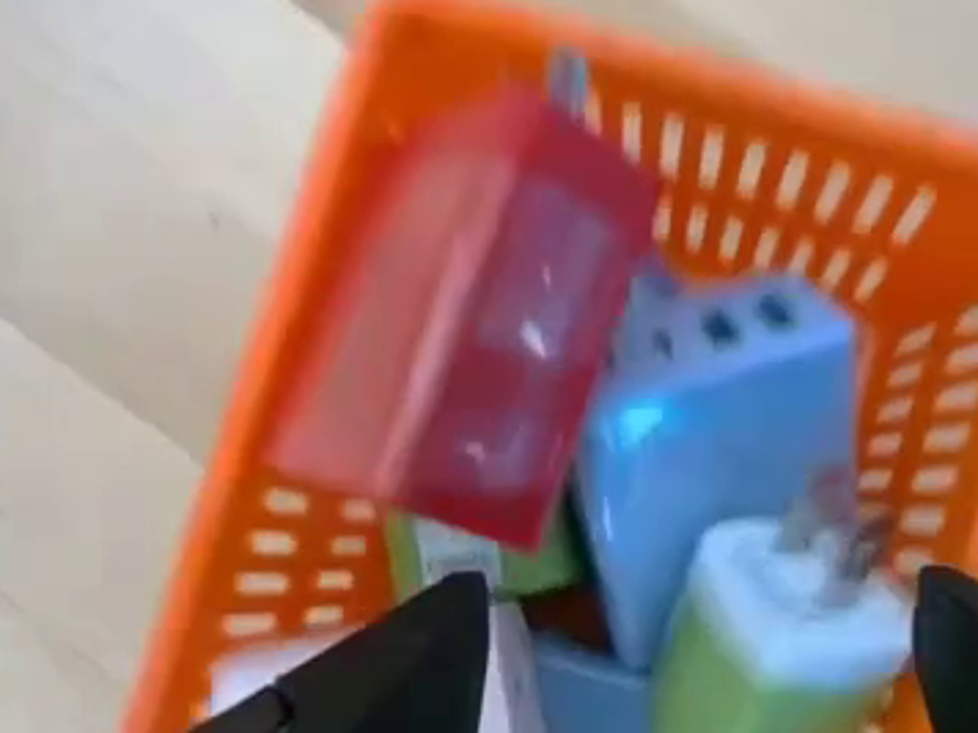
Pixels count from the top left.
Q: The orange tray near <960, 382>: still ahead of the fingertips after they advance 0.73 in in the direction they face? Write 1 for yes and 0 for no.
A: 1
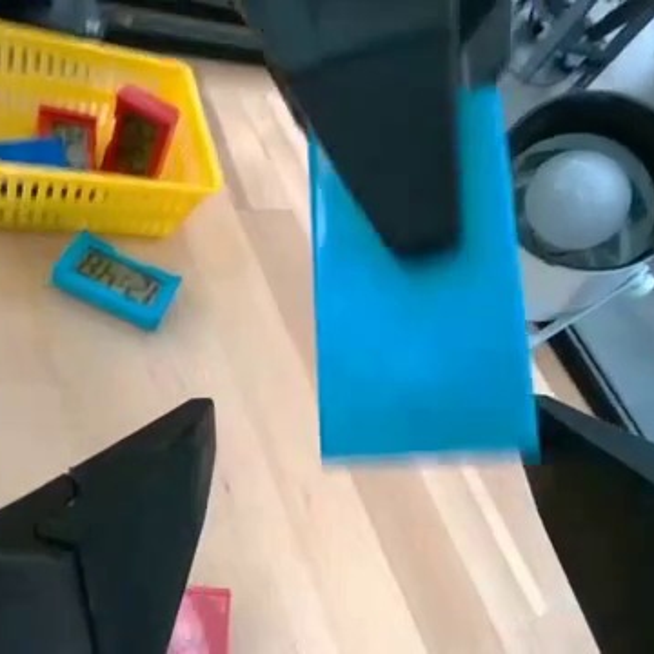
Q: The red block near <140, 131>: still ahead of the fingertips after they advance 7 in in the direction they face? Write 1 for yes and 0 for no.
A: 1
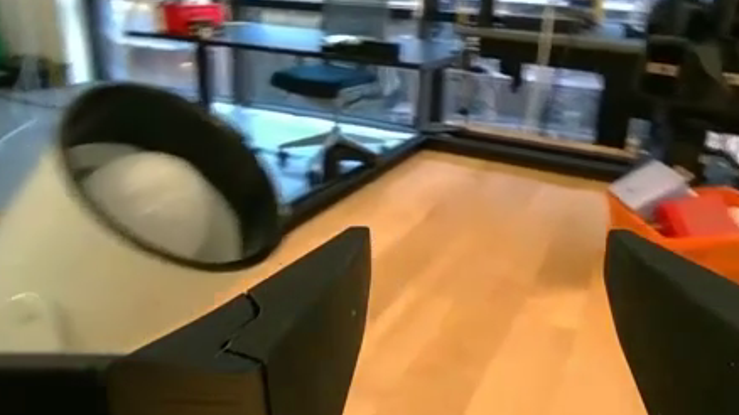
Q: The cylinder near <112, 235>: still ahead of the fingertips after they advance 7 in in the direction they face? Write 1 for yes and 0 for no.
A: 0
